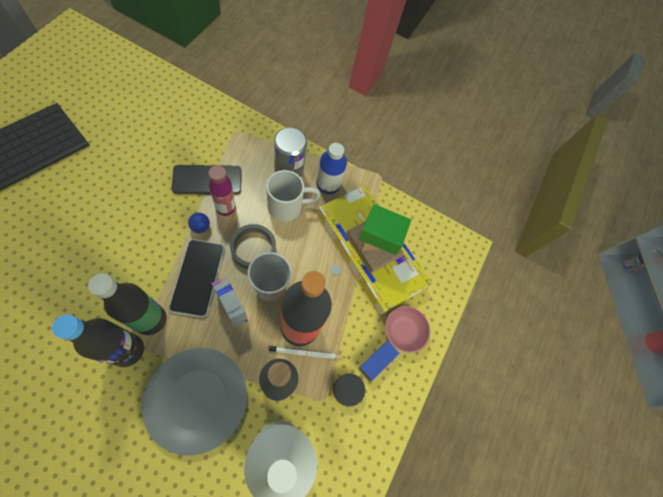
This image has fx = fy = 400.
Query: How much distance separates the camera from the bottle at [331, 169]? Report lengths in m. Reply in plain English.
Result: The depth is 0.808 m.
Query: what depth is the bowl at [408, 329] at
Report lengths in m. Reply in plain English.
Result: 0.802 m or so.
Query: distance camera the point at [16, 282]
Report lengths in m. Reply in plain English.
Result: 0.742 m.
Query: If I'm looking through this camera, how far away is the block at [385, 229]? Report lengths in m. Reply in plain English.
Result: Maybe 0.727 m.
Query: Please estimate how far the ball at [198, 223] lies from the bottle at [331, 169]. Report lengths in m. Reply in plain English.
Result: 0.286 m or so.
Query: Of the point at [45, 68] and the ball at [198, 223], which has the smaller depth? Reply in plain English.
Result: the ball at [198, 223]
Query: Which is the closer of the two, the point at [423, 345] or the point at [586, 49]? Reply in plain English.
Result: The point at [423, 345], by the look of it.
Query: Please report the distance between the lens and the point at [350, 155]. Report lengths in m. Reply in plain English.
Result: About 1.834 m.
